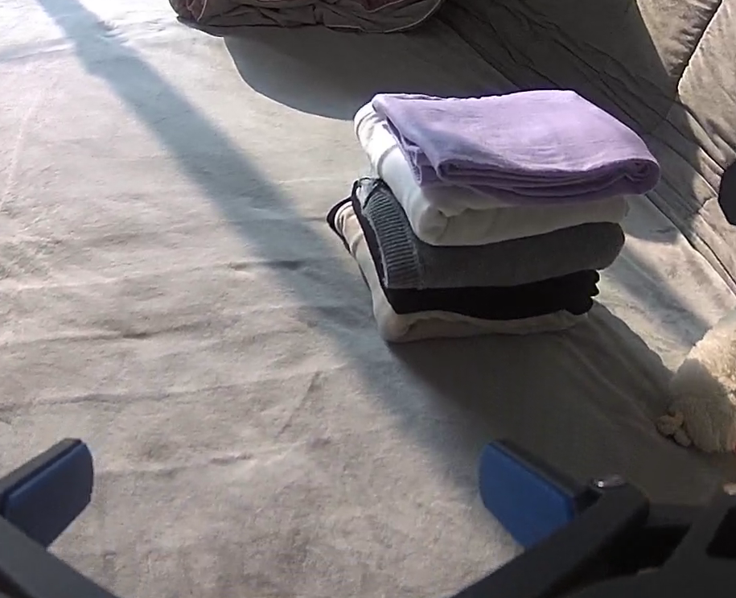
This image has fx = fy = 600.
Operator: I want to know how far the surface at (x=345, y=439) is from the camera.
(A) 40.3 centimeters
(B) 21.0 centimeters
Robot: (A) 40.3 centimeters
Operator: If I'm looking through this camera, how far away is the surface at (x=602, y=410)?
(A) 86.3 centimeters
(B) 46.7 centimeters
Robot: (B) 46.7 centimeters
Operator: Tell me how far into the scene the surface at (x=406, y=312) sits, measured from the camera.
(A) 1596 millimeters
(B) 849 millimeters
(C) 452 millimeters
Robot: (C) 452 millimeters
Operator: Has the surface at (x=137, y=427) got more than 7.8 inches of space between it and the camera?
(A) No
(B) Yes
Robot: (B) Yes
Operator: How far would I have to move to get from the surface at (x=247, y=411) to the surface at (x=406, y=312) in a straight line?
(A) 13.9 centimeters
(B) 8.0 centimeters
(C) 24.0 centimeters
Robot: (A) 13.9 centimeters
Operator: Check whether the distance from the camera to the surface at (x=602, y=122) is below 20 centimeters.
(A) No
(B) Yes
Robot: (A) No
